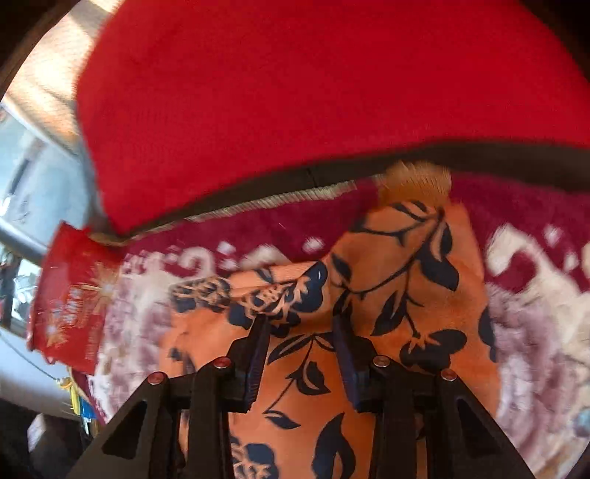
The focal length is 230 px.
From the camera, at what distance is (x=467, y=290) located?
86 millimetres

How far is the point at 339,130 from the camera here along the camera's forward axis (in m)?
0.139

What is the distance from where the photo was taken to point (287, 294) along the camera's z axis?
12.8cm

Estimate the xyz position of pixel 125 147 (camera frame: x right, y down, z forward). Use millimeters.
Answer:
(-255, -164, 231)

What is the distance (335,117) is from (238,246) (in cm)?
14.9

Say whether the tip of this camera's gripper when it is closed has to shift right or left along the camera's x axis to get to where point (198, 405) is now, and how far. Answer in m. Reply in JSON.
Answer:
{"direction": "left", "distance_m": 0.033}

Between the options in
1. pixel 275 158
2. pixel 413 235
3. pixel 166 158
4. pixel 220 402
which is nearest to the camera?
pixel 220 402

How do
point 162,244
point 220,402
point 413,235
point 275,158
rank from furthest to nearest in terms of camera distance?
1. point 162,244
2. point 275,158
3. point 413,235
4. point 220,402

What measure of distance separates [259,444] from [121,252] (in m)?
0.514

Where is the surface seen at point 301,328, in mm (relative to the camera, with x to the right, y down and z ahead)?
(2, 40, 124)

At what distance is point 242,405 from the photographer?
0.067 meters

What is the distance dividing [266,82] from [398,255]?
0.505 feet

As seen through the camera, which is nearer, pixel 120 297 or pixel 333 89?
pixel 333 89

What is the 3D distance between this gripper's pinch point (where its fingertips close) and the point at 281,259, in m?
0.071

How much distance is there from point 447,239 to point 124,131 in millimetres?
390

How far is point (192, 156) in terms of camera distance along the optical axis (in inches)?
7.79

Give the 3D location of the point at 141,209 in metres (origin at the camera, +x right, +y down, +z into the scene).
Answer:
(-0.249, -0.078, 0.289)

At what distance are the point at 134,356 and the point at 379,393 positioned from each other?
0.305 m

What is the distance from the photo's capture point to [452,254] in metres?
0.095

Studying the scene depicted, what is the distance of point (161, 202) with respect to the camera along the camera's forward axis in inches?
10.24

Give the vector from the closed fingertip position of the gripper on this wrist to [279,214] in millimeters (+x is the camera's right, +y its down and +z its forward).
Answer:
(-18, -77, 77)

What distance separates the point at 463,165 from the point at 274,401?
0.206 metres

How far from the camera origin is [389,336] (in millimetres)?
100

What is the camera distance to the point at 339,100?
0.411 feet

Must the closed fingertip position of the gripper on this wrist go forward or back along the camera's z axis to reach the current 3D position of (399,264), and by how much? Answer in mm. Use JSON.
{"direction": "back", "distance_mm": 24}

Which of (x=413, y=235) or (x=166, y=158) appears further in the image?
(x=166, y=158)

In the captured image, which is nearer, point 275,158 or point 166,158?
point 275,158
